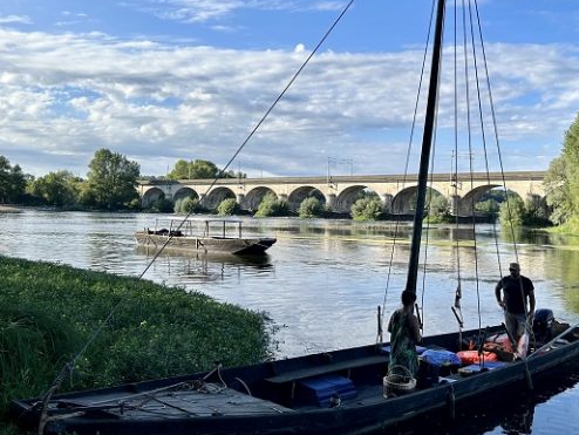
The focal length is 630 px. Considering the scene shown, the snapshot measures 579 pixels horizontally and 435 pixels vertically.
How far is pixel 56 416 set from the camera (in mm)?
7163

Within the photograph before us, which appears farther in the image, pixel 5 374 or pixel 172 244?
pixel 172 244

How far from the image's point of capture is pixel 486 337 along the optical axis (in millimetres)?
15800

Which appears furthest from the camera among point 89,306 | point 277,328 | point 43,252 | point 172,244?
point 172,244

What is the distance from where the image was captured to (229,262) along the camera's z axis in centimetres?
3816

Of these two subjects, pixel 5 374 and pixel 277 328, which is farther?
pixel 277 328

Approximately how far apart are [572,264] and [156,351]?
32.4 m

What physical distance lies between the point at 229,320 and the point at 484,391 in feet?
22.8

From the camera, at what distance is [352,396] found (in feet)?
36.2

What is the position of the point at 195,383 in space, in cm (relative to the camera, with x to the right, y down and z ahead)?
(-136, 239, 919)

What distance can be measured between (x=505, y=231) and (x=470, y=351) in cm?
6203

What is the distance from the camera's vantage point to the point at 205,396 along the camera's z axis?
8839 millimetres

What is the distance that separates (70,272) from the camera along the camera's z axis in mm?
20568

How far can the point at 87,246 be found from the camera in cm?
4431

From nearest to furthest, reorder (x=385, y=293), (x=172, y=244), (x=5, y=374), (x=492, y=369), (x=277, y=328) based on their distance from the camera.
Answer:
(x=5, y=374)
(x=492, y=369)
(x=277, y=328)
(x=385, y=293)
(x=172, y=244)

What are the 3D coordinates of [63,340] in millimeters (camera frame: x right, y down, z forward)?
(-3350, 1819, 9415)

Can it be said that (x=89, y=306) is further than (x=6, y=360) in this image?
Yes

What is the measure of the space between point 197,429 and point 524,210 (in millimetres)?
76520

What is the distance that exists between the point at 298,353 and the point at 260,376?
190 inches

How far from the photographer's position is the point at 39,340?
8930 mm

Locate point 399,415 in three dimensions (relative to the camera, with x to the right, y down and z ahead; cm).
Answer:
(170, 307, 1001)

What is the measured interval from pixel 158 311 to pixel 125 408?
7.80 metres

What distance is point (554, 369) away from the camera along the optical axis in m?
14.3
